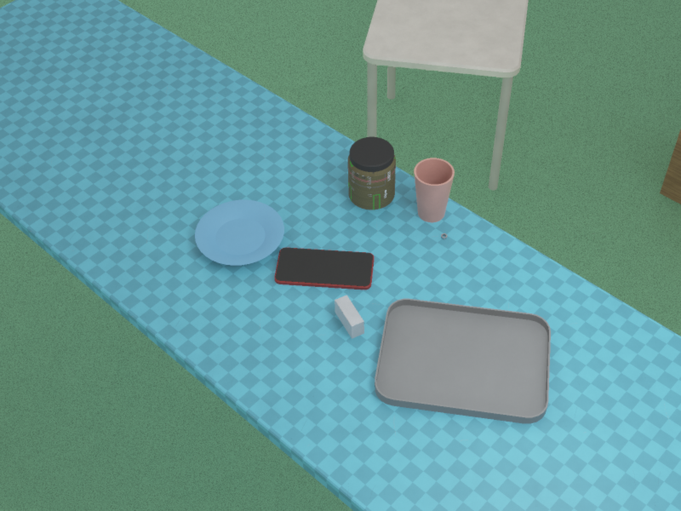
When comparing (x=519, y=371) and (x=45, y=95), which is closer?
(x=519, y=371)

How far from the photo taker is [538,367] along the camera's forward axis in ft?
4.53

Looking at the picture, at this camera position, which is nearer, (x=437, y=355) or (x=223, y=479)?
(x=437, y=355)

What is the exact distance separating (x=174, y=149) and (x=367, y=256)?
0.45 meters

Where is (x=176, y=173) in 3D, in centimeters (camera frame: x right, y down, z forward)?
(-29.3, -14.7, 167.6)

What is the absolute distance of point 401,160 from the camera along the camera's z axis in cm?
299.5

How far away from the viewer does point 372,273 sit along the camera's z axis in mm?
1502

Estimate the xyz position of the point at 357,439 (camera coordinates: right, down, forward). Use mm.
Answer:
(23, 256, 1312)

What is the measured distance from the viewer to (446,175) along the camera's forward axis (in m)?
1.55

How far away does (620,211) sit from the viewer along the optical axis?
2824 millimetres

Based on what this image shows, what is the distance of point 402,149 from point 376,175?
1.51 metres

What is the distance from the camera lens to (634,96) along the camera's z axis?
125.07 inches

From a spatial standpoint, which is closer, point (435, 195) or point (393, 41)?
point (435, 195)

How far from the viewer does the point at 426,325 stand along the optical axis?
4.709 feet

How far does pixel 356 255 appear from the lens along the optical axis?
1526mm

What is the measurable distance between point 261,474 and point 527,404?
3.568 feet

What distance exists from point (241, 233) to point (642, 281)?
1.48 m
